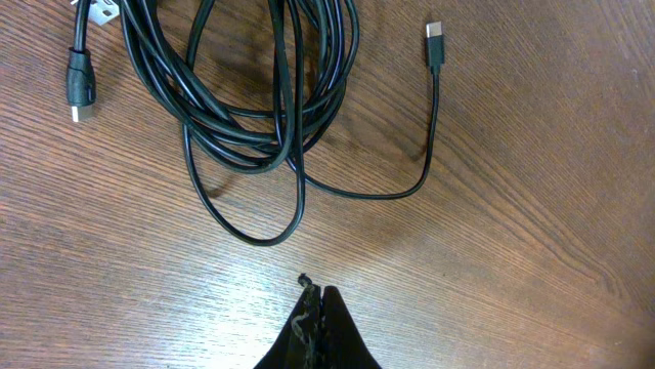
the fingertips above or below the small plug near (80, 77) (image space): Below.
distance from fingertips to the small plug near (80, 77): 12.1 cm.
